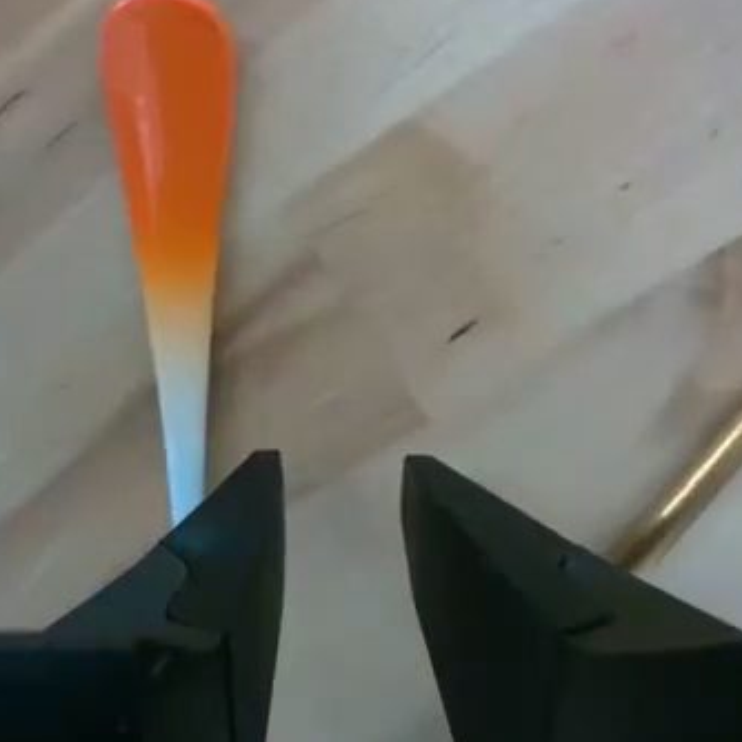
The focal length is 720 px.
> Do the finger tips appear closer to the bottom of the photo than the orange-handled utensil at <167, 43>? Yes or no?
Yes
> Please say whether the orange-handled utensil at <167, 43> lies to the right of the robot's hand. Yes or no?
No
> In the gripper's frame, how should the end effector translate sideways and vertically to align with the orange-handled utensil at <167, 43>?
Left: 2.5 cm, up: 6.2 cm
